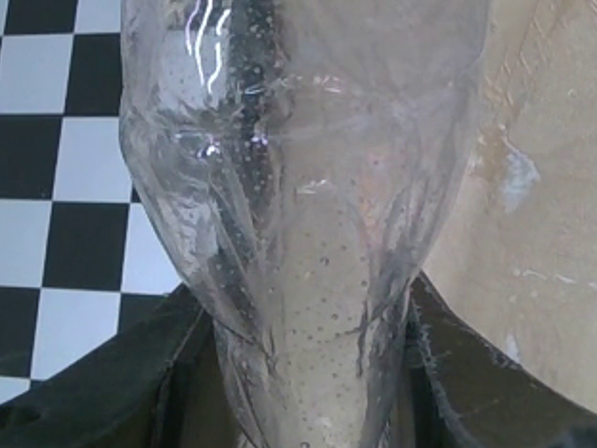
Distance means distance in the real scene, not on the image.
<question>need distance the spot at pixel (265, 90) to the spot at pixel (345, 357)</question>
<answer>My estimate is 1.3 inches.</answer>
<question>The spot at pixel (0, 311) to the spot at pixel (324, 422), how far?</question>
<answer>approx 10.0 inches</answer>
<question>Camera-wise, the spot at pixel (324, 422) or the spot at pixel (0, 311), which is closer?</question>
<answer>The spot at pixel (324, 422) is in front.</answer>
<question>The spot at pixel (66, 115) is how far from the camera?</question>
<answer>Roughly 12.5 inches.</answer>
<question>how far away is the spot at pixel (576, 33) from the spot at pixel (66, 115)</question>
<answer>8.4 inches or so.</answer>
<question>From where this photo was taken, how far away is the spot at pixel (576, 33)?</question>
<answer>11.0 inches.</answer>
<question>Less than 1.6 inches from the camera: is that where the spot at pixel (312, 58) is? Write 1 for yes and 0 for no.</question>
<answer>0</answer>
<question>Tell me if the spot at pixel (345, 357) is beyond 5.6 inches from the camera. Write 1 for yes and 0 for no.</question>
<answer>0</answer>
